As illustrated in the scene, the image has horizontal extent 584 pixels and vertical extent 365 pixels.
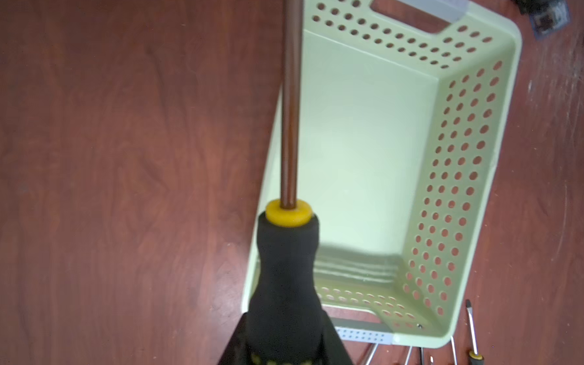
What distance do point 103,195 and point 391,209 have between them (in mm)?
337

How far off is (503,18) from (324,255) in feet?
0.929

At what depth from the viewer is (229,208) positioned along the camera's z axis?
25.5cm

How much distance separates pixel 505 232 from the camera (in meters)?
0.326

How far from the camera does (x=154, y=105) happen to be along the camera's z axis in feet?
0.778

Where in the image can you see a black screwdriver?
(287, 263)

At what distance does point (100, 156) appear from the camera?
0.230 metres

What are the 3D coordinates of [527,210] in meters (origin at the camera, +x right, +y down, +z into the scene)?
(0.344, 0.039, 0.330)

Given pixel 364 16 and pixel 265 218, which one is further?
pixel 364 16

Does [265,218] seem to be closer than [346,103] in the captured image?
Yes

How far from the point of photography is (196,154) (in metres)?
0.246

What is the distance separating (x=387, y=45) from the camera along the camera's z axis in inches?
10.35

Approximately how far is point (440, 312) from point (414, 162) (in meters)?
0.163

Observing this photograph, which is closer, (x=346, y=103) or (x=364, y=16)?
(x=364, y=16)

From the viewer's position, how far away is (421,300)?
0.808 ft

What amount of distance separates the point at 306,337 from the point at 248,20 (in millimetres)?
286

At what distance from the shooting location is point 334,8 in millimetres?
226

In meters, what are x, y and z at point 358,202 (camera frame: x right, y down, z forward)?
(0.082, 0.024, 0.279)
